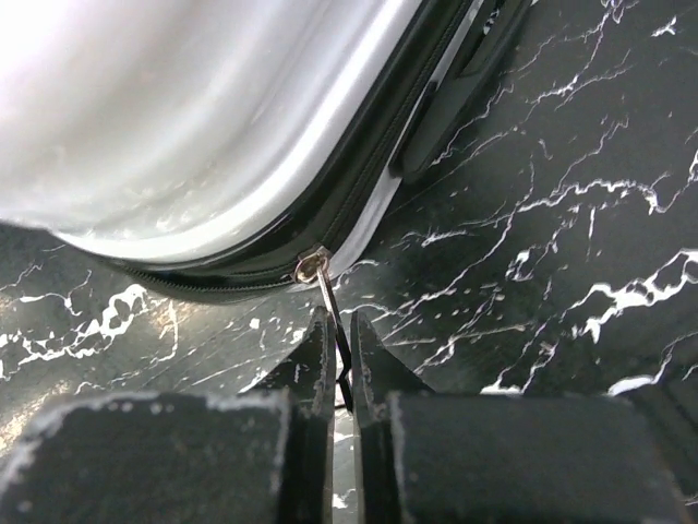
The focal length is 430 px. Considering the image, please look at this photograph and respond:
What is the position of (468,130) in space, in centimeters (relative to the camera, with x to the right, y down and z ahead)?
(7.3, -8.6, 27.0)

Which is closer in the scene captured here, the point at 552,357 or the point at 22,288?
the point at 552,357

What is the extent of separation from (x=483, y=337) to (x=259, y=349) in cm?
14.2

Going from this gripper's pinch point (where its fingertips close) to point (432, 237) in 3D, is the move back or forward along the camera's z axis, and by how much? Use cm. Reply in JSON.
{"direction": "forward", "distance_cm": 11.8}

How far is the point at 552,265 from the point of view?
0.836 feet

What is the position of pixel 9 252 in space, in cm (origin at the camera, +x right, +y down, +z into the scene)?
(-25.4, -1.0, 31.2)

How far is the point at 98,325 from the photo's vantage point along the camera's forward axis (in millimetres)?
296

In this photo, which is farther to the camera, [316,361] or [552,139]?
[552,139]

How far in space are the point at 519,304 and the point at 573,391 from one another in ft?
0.191

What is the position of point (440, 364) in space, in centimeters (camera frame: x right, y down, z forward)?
(5.3, 5.9, 26.0)

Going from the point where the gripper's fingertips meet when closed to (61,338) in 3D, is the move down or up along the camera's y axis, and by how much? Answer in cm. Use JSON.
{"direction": "down", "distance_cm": 3.2}

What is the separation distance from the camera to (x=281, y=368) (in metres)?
0.094

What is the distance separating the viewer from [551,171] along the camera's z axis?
260mm

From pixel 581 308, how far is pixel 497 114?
0.130 m

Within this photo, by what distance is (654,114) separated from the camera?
0.832 feet

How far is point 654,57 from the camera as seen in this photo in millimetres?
256

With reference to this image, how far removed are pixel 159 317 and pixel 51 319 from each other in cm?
8.5

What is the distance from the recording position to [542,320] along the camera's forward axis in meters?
0.253

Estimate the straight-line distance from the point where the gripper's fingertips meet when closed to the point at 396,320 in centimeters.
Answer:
12.1

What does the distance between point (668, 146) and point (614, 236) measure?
0.062m

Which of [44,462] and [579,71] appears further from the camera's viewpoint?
[579,71]

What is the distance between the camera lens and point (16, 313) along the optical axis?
1.006ft

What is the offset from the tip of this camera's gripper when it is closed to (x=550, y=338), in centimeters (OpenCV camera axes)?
(11.8, 2.3, 10.2)

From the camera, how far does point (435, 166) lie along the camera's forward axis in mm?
271

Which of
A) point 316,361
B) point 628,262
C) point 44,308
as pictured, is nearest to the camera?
point 316,361

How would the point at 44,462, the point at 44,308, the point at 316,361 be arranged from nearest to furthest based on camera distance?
the point at 44,462
the point at 316,361
the point at 44,308

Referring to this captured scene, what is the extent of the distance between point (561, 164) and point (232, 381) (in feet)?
0.814
